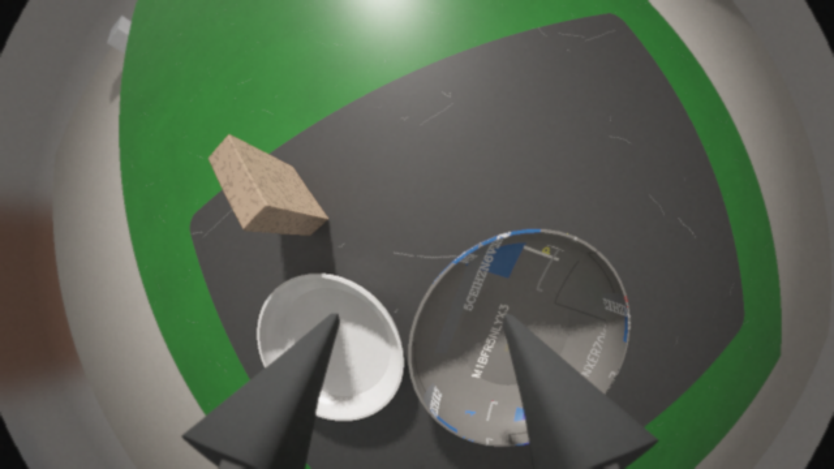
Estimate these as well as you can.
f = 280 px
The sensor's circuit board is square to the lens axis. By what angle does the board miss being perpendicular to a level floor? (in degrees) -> 85 deg
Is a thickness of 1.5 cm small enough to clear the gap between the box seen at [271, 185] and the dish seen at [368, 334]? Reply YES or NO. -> YES
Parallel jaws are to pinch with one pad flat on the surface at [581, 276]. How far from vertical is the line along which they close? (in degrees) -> 39 deg
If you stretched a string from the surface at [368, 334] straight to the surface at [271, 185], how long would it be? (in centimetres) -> 10.5 cm
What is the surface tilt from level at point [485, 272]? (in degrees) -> 29 deg
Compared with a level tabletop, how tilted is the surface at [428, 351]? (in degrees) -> 45 deg
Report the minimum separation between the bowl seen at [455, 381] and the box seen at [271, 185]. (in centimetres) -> 7.7 cm
